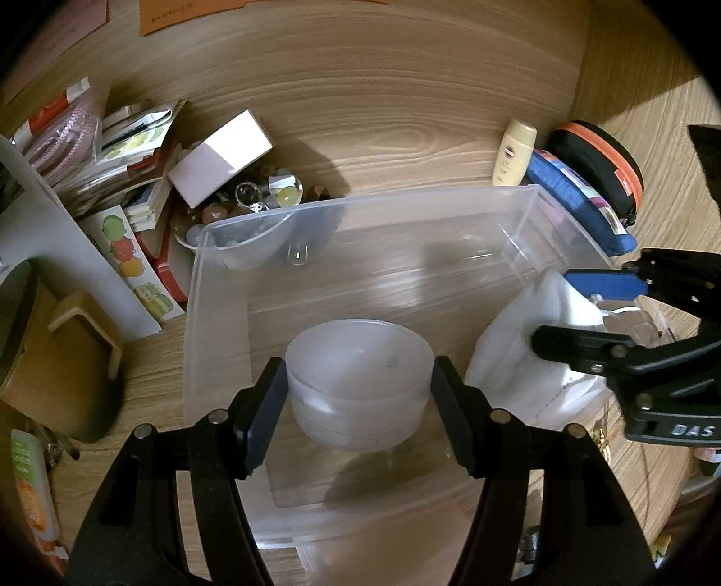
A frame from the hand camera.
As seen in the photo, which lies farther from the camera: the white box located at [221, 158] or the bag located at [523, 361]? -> The white box
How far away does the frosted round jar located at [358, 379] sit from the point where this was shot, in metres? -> 0.104 metres
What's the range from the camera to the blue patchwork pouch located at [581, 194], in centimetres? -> 22.8 centimetres
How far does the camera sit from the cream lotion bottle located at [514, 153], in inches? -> 10.7 inches
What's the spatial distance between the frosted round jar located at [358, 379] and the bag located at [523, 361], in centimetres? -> 8.7 centimetres
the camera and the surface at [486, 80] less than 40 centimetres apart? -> Yes
